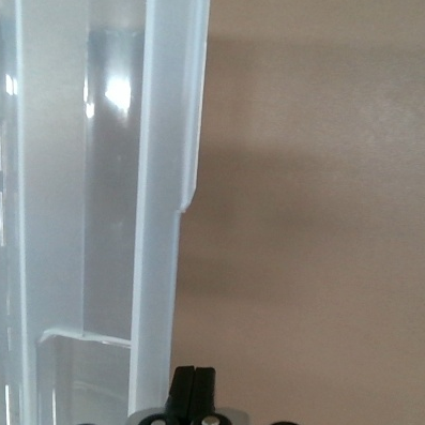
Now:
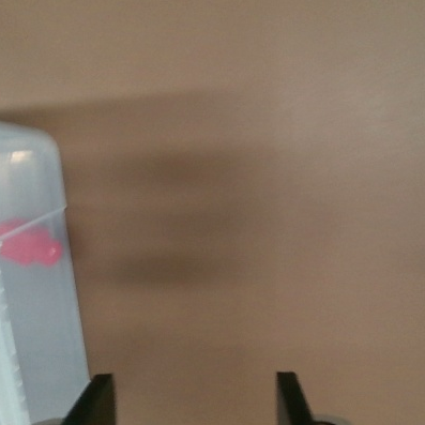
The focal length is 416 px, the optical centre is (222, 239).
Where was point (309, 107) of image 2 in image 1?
[286, 65]
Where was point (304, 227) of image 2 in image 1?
[257, 214]
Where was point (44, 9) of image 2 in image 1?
out of view
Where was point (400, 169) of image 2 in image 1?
[386, 162]
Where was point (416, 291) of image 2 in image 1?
[382, 318]
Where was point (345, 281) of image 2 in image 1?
[296, 289]
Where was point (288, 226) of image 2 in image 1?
[238, 209]
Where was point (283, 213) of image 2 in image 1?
[234, 192]
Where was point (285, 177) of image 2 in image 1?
[244, 148]
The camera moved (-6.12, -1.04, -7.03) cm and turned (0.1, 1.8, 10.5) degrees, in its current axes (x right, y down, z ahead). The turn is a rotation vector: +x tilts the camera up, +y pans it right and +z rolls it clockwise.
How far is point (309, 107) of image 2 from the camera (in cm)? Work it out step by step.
Same point in image 1: (286, 65)
Lens distortion: small
Without the rotation = (286, 65) rotated by (-0.1, -1.8, -10.5) degrees = (240, 59)
Disparity in x = 240 - 309 = -69 px
Pixels from centre = 240 - 222 = 18 px
Depth = (focal length * move right - pixels from centre * move ahead) / disparity = (416 * (-6.12) - 18 * (-7.03)) / (-69) = (-2545.92 - (-126.54)) / (-69) = -2419.38 / (-69) = 35.1 cm
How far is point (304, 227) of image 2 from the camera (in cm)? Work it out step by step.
Same point in image 1: (257, 214)
Lens distortion: small
Without the rotation = (257, 214) rotated by (-0.1, -1.8, -10.5) degrees = (239, 210)
Disparity in x = 239 - 304 = -65 px
Pixels from centre = 239 - 222 = 17 px
Depth = (focal length * move right - pixels from centre * move ahead) / disparity = (416 * (-6.12) - 17 * (-7.03)) / (-65) = (-2545.92 - (-119.51)) / (-65) = -2426.41 / (-65) = 37.3 cm
